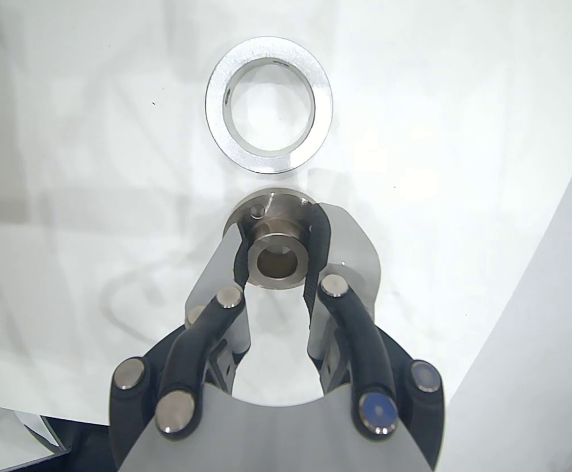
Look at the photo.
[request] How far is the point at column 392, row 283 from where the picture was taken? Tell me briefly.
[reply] Depth: 16.8cm.
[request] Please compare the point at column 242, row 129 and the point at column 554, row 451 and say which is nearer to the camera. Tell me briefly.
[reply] Should be the point at column 242, row 129.
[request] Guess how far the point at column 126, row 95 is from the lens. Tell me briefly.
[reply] 12.2cm from the camera.
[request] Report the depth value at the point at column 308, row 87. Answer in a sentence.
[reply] It's roughly 11.6cm from the lens.
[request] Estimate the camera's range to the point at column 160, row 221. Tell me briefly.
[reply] 15.1cm.
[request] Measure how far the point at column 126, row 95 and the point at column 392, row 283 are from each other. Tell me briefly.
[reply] roughly 17.5cm
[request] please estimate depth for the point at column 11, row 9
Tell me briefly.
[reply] Somewhere near 10.4cm.
